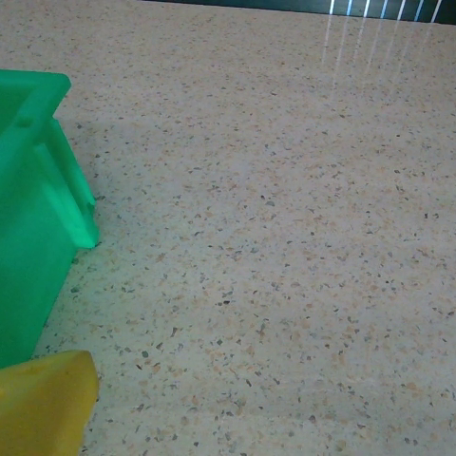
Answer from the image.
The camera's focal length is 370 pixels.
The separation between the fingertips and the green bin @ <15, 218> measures 4 inches.
